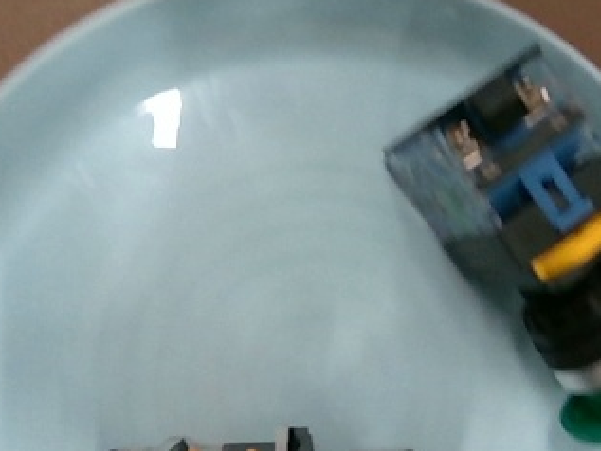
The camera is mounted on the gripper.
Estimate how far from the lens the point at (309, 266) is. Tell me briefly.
About 172 mm from the camera.
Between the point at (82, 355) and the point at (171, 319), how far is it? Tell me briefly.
My estimate is 21 mm.
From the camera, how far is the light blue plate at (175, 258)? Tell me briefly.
It's roughly 169 mm from the lens.
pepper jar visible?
no
